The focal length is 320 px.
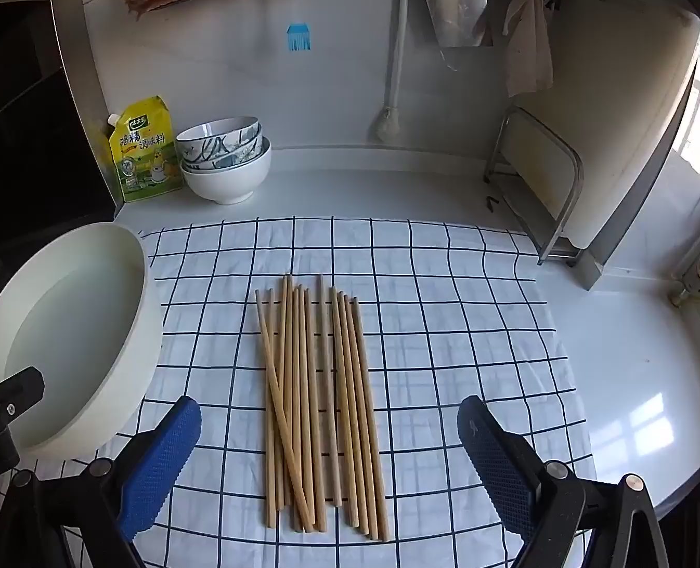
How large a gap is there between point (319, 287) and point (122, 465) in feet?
0.966

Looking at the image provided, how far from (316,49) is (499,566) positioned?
2.088 ft

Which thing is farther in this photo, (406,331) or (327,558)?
(406,331)

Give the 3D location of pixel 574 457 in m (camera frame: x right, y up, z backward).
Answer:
(0.231, -0.163, -0.226)

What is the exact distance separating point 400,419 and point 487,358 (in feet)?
0.370

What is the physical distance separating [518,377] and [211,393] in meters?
0.301

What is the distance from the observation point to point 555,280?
38.3cm

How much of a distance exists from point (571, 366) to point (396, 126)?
0.417 metres

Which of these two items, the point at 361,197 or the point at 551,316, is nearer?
the point at 551,316

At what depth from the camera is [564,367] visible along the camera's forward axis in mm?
293

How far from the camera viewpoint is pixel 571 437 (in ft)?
0.787

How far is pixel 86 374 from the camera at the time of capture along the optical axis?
0.757 ft

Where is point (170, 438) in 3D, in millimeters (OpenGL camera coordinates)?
(-54, -45, -76)

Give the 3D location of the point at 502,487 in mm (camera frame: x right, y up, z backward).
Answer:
(44, -55, -69)

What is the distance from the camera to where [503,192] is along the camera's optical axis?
1.567 feet

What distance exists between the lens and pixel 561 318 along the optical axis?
0.340 meters

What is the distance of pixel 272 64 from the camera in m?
0.385

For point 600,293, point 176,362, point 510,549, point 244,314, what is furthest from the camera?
point 600,293

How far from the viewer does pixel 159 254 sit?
0.368 metres

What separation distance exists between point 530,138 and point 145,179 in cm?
61.9

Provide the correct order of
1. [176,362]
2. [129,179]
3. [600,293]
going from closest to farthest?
[176,362] < [600,293] < [129,179]

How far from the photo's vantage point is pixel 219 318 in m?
0.314

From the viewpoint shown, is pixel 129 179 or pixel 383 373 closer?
pixel 383 373
